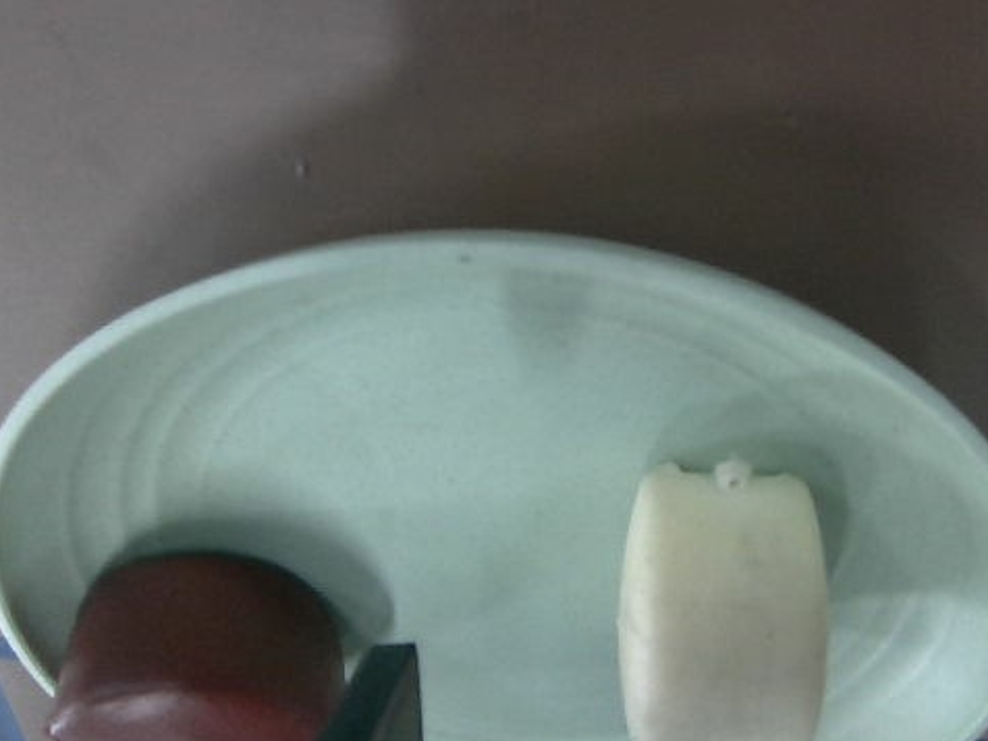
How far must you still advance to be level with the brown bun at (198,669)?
1.5 cm.
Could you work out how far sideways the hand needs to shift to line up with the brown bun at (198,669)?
Left: 9.2 cm.
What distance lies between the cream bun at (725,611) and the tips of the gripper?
0.9 cm.
